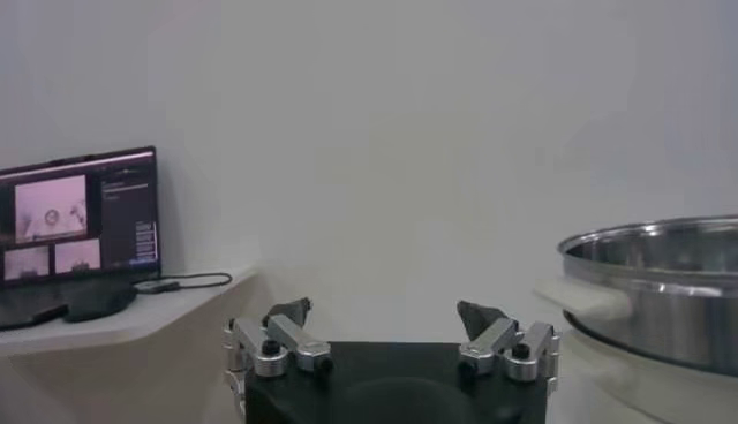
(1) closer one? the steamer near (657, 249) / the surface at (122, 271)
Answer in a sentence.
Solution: Of the steamer near (657, 249) and the surface at (122, 271), the one in front from the camera's view is the steamer near (657, 249).
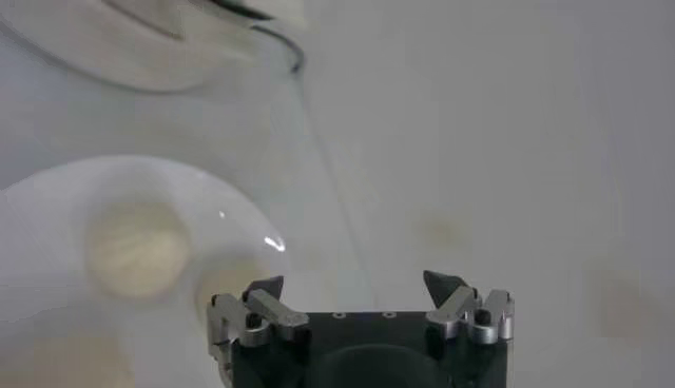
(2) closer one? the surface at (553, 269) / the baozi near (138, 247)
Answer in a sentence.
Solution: Of the surface at (553, 269) and the baozi near (138, 247), the one in front from the camera's view is the baozi near (138, 247).
